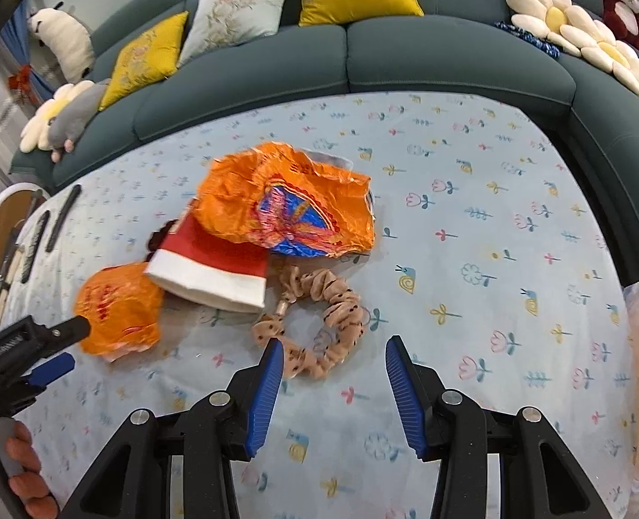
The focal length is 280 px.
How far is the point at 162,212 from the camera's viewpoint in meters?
0.285

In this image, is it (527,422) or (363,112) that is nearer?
(527,422)

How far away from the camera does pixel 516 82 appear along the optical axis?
0.494 m

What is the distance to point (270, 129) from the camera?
318mm

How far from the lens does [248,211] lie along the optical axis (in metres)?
0.174

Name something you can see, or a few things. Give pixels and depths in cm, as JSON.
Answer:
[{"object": "teal sofa", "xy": [422, 60], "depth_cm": 53.4}, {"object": "beige dotted scrunchie", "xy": [323, 329], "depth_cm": 18.4}]

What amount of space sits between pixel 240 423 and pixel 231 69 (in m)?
0.868

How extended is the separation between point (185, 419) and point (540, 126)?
1033mm

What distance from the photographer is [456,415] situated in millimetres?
64

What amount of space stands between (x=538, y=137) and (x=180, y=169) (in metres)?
0.454

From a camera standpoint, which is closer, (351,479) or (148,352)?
(351,479)

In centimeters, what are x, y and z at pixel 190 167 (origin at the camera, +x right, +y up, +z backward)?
(-16.5, 11.9, -31.7)

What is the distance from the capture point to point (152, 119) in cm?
70.2

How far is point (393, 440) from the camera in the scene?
139 mm

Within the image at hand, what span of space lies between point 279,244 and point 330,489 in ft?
0.529

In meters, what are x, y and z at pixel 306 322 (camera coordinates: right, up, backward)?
(-0.009, -0.043, -0.190)

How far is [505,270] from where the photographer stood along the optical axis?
176mm

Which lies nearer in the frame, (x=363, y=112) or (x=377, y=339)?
(x=377, y=339)
